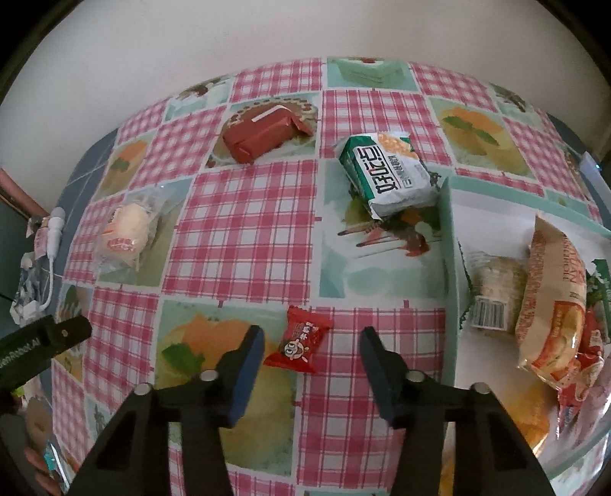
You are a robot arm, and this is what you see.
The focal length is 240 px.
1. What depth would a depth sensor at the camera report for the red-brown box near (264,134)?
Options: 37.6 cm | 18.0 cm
18.0 cm
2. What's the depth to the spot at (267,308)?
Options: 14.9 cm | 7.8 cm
14.9 cm
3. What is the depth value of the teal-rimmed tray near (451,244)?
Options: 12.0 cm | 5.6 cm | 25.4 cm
12.0 cm
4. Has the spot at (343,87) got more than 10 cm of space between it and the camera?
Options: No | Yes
Yes
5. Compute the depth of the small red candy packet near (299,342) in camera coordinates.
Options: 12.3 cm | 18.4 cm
12.3 cm
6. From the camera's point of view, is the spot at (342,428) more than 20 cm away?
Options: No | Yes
No
